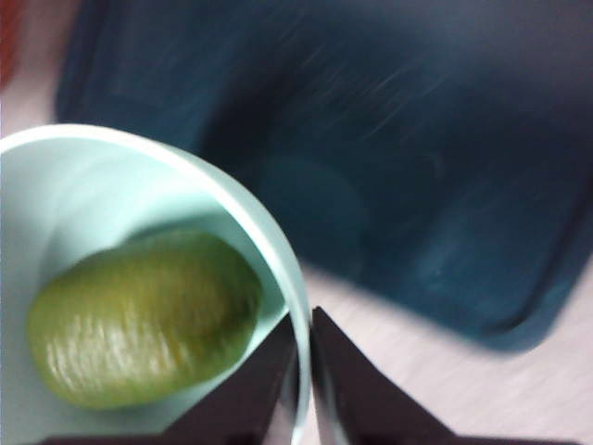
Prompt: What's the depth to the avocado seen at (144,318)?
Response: ~11.0 centimeters

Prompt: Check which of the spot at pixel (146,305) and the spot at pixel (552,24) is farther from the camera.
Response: The spot at pixel (552,24)

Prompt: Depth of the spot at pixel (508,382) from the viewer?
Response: ~19.3 centimeters

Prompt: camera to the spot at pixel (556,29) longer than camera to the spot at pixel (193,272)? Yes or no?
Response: Yes

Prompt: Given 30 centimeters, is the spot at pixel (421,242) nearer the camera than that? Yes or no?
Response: Yes

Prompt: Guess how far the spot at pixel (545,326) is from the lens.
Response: ~18.6 centimeters

